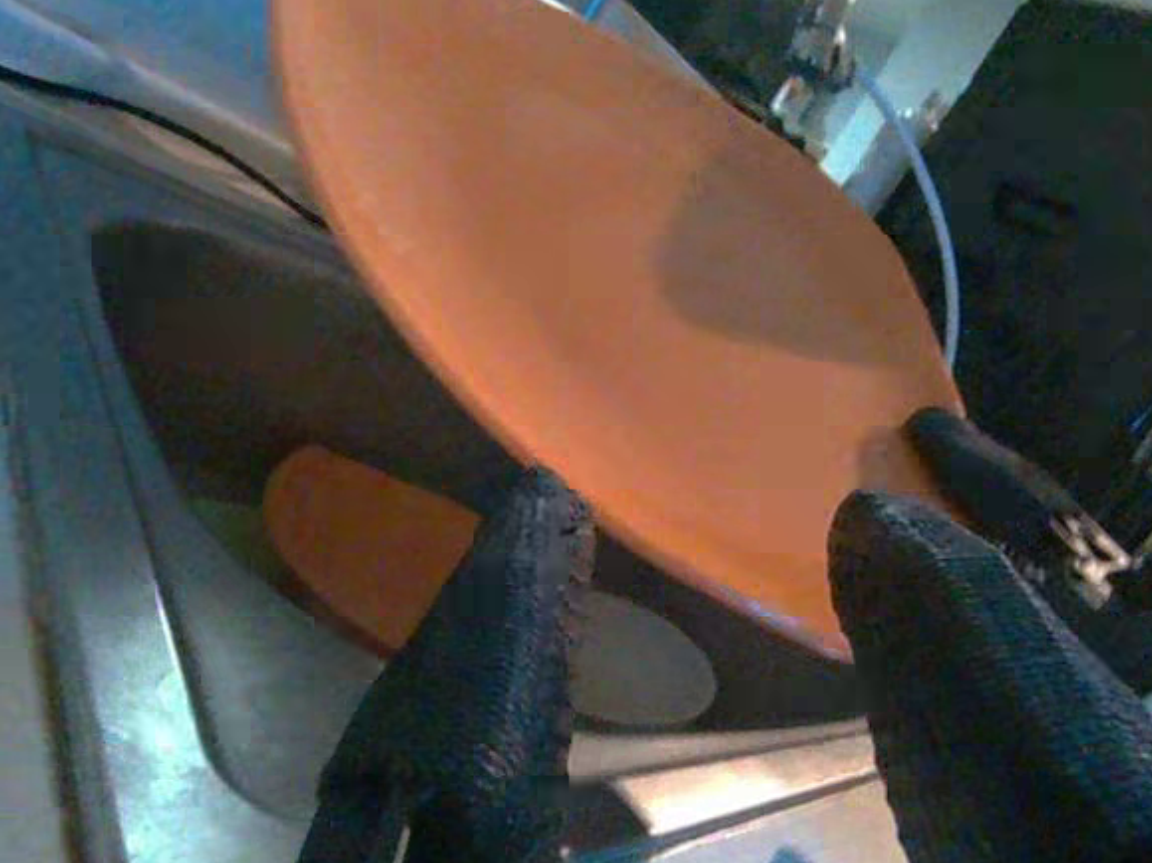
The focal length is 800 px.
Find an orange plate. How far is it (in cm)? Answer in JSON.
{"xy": [635, 283], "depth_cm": 23.8}
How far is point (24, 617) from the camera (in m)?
0.150
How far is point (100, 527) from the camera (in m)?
0.180
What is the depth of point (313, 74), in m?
0.172
